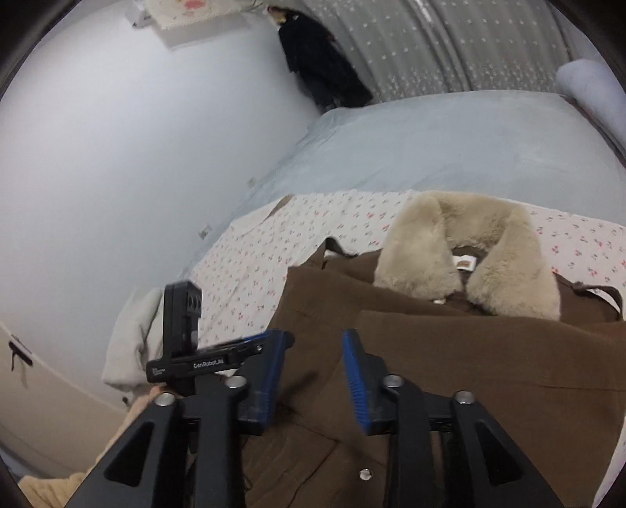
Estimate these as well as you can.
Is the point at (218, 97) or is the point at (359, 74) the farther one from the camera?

The point at (359, 74), by depth.

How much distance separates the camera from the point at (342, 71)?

155.6 cm or so.

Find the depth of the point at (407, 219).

The point at (407, 219) sits about 30.6 cm away.

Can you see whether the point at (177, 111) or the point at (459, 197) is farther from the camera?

The more distant is the point at (177, 111).

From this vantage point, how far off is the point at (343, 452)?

About 20.2 cm.

